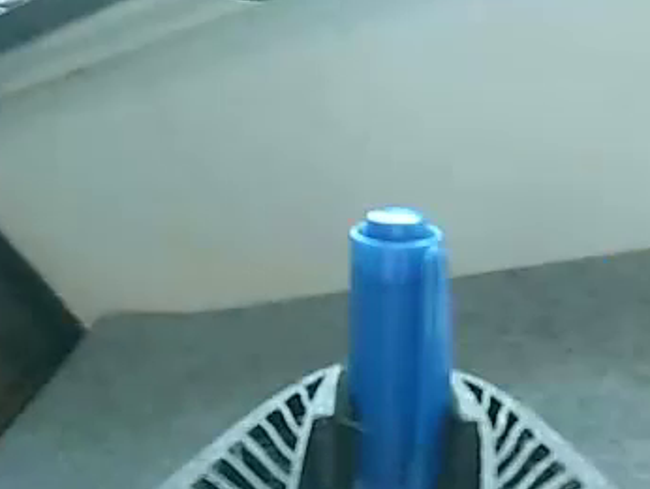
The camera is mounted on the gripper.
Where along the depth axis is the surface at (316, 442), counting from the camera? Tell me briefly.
About 12.0 centimetres.

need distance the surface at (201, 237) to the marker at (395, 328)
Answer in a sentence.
That's roughly 58.9 centimetres.

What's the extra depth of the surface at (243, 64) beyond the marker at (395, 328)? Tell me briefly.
44.2 centimetres, approximately.

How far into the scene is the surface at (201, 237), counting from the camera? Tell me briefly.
Maybe 69.6 centimetres.

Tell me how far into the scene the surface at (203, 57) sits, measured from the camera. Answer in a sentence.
It's roughly 56.9 centimetres from the lens.

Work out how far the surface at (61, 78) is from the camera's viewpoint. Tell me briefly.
Approximately 63.3 centimetres.

